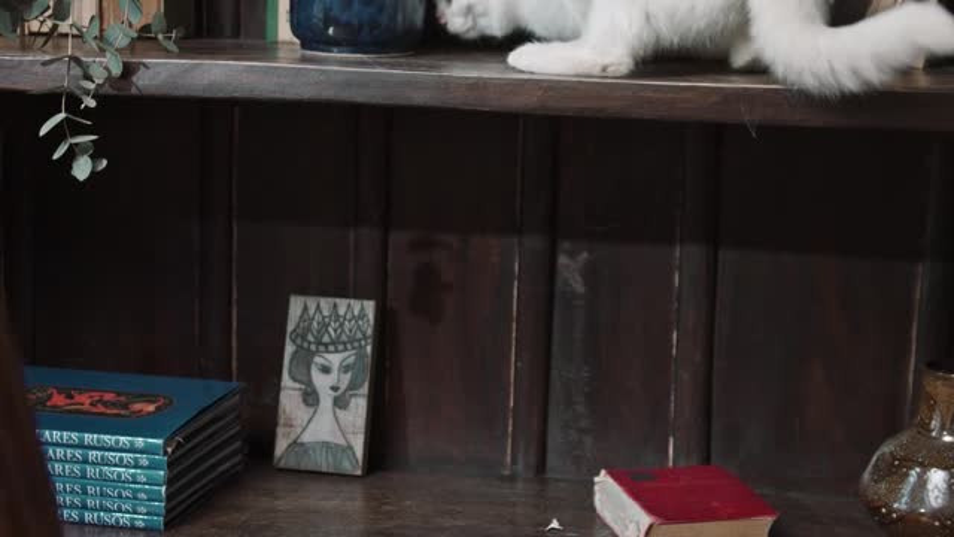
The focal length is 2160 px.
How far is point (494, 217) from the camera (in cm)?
244.1
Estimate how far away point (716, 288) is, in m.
2.42
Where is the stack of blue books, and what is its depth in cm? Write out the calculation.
Position in the image: (134, 443)
Edge pixels: (38, 436), (243, 451)
Span in pixels = √((243 − 38)² + (451 − 436)²) = 206 px
True span ≈ 22.0 cm
Distance = focal length × true span / span in pixels = 2160 × 22.0 / 206 = 230.7 cm
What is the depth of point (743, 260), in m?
2.41
